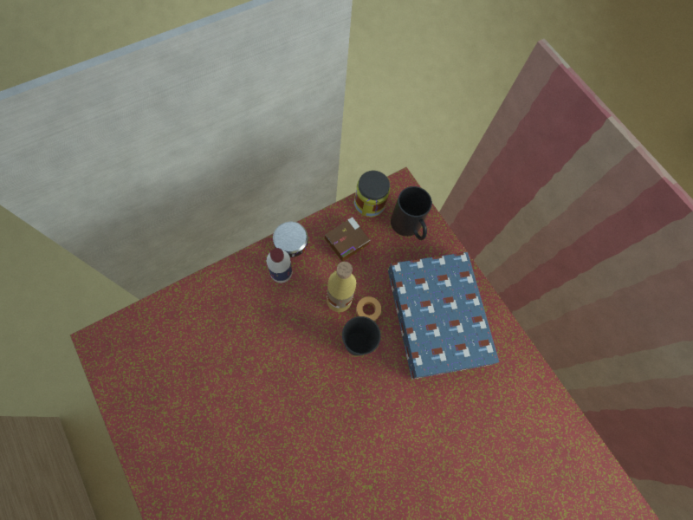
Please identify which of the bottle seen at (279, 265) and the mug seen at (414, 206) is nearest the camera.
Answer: bottle
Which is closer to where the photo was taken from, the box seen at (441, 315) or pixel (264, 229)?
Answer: box seen at (441, 315)
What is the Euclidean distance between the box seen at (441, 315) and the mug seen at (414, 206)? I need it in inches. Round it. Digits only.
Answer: 12
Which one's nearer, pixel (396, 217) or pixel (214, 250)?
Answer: pixel (396, 217)
